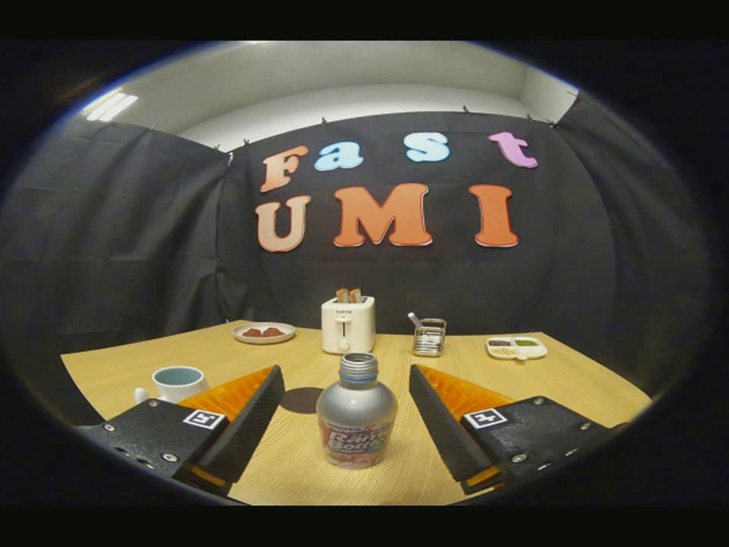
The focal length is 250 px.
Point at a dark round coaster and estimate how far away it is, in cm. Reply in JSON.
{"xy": [301, 399], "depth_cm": 37.4}
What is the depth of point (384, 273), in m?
0.923
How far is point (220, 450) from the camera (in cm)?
5.5
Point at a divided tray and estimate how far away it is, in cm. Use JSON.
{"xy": [516, 347], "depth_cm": 51.7}
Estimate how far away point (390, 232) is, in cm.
90.3
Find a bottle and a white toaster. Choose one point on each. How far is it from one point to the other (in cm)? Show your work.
Bottle: at (356, 414), depth ~ 17.8 cm
White toaster: at (348, 324), depth ~ 60.4 cm
Offset across the image ~ 0.8 cm
Depth offset = 60.4 - 17.8 = 42.6 cm
Straight-line distance = sqrt(offset across the image**2 + depth offset**2) = sqrt(0.8**2 + 42.6**2) = 42.6 cm
